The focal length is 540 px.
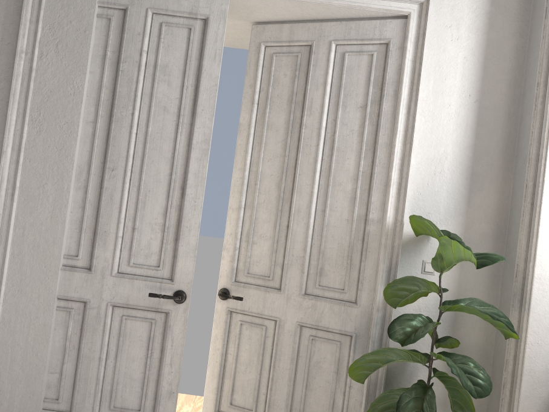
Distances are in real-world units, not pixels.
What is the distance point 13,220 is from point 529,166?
294cm

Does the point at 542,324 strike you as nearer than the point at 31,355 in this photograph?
Yes

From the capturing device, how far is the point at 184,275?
3.17m

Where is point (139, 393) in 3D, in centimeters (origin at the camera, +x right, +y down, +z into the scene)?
(-80, 111, 316)

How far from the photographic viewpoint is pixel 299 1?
3.22 m

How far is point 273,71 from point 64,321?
2049mm

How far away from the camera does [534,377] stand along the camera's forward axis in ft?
9.15

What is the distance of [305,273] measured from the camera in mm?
3349

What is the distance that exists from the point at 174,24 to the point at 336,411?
2.52 metres

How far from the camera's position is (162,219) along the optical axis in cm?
320

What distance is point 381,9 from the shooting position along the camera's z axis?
3.22m

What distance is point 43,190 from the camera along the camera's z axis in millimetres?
3159

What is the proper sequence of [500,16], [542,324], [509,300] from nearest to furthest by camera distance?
[542,324] < [509,300] < [500,16]

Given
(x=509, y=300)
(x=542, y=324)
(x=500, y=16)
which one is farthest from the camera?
(x=500, y=16)

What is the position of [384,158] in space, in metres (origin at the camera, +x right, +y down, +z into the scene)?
(0.65, -0.28, 3.22)

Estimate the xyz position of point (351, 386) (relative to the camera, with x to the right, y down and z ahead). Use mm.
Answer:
(454, 1066, 3174)

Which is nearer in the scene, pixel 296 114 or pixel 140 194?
pixel 140 194

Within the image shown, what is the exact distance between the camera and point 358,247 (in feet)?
10.7

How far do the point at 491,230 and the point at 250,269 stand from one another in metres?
1.49

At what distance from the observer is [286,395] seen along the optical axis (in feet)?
10.9

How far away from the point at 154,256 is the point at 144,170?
1.71 feet

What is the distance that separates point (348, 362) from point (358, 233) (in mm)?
773
